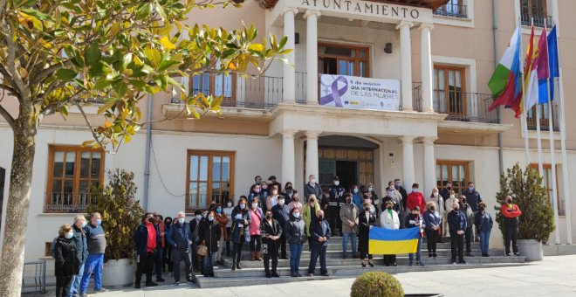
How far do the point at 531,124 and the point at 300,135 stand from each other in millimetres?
9254

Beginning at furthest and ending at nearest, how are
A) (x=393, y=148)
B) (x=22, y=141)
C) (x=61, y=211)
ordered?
(x=393, y=148)
(x=61, y=211)
(x=22, y=141)

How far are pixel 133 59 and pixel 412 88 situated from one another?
536 inches

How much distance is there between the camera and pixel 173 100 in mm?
14781

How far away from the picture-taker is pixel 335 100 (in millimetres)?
14828

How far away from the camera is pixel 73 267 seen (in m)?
9.37

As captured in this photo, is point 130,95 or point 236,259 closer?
point 130,95

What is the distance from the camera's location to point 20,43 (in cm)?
513

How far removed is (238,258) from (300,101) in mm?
6215

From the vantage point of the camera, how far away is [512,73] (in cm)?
1642

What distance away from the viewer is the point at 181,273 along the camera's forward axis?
12867 millimetres

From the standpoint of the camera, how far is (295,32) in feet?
53.1

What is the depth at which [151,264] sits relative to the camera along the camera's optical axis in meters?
11.1

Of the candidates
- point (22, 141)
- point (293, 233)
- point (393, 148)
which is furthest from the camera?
point (393, 148)

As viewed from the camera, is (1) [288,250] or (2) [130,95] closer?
(2) [130,95]

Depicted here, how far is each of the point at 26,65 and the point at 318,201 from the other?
9543mm

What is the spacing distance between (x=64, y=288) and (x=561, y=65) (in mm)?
18408

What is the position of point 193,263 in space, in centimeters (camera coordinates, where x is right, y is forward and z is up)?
(-244, 1273, -296)

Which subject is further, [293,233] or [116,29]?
[293,233]

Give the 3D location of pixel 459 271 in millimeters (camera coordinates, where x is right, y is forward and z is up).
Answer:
(4261, 12250, -3047)

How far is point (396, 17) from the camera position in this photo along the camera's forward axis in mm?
15484

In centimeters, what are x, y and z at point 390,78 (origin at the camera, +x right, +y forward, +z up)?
(351, 1688, 240)

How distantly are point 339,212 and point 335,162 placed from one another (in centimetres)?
269
